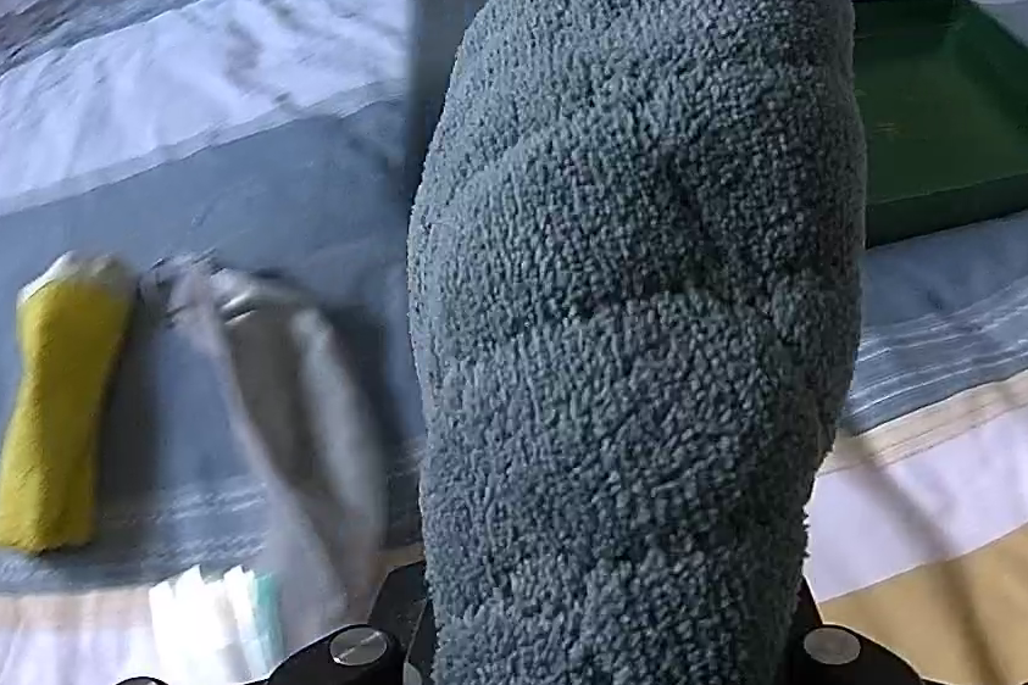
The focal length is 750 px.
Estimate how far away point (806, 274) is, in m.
0.082
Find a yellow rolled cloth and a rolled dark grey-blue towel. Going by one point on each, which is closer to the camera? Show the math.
Yellow rolled cloth: pixel (56, 395), depth ≈ 32.9 cm
Rolled dark grey-blue towel: pixel (644, 408), depth ≈ 7.6 cm
Comparison: 7.6 < 32.9
Closer: rolled dark grey-blue towel
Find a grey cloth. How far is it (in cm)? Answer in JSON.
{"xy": [290, 382], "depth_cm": 33.6}
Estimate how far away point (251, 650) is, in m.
0.276
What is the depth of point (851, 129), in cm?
8.8
